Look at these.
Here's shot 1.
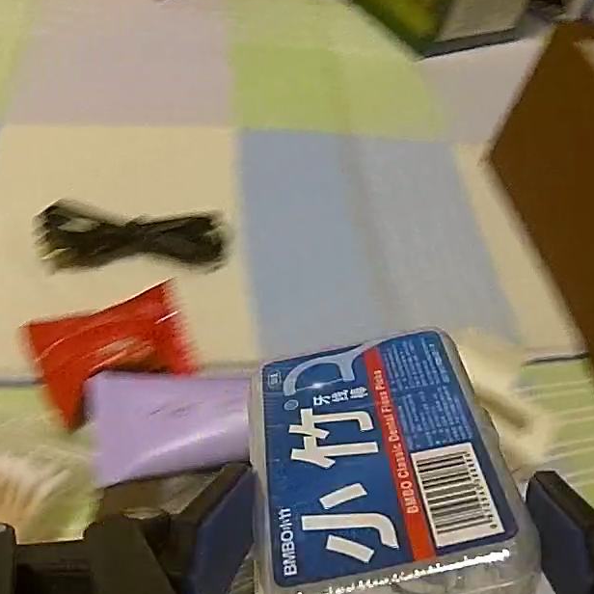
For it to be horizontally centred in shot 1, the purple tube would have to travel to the right.
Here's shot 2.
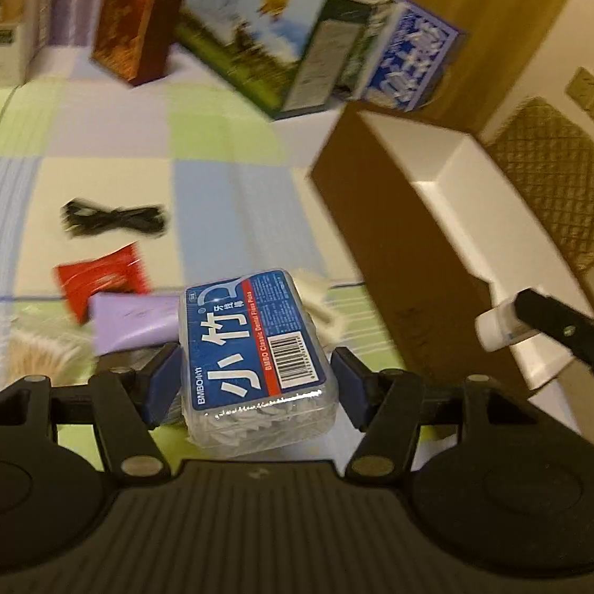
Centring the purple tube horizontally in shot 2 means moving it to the right.
